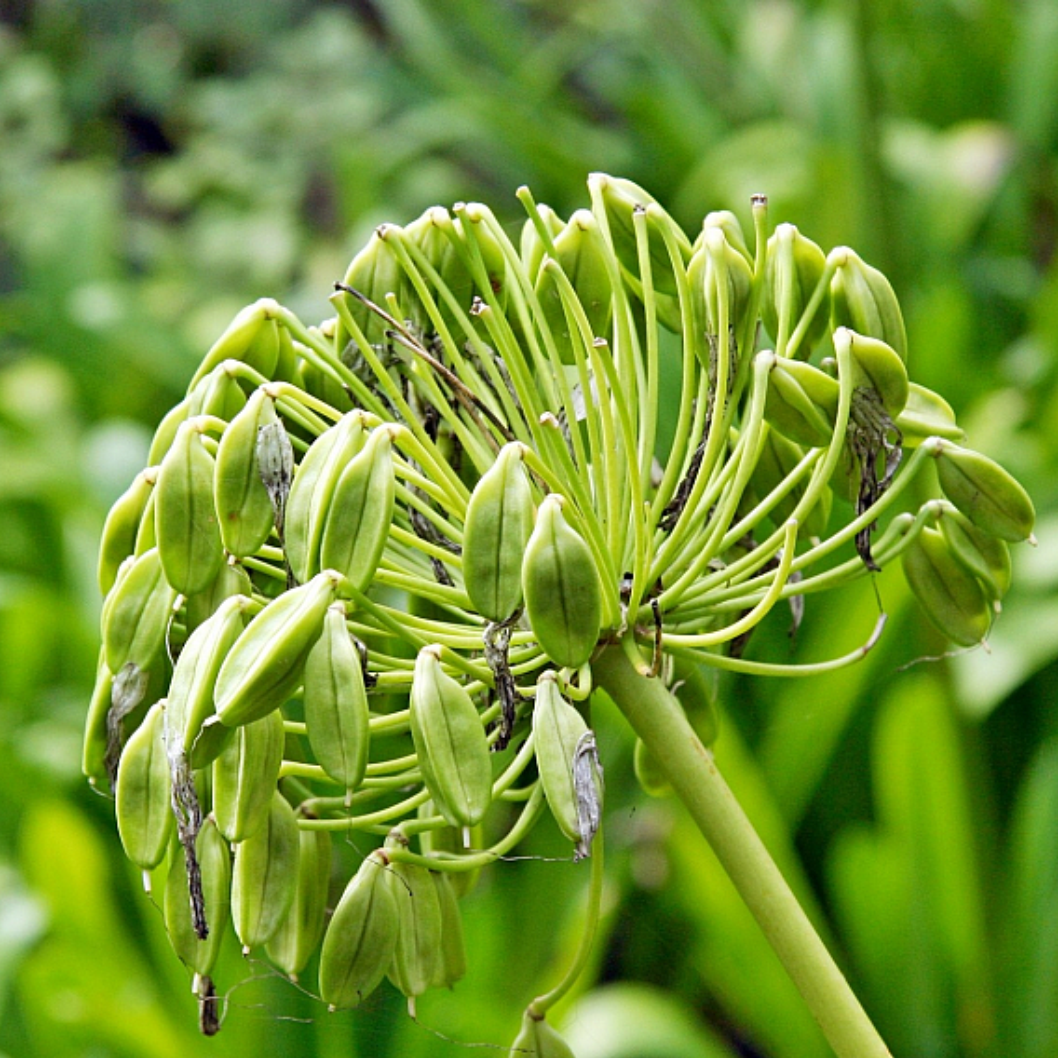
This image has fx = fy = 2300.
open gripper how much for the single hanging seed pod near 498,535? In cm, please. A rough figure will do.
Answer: 1 centimeter
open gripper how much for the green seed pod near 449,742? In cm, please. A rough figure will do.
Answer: 1 centimeter
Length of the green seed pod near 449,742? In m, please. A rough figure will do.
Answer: 0.03 meters
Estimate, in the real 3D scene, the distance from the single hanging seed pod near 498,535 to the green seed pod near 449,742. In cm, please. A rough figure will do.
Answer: 3 centimeters
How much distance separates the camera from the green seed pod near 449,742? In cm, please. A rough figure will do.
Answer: 35 centimeters
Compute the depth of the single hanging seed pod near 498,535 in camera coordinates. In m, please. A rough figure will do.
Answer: 0.35 meters
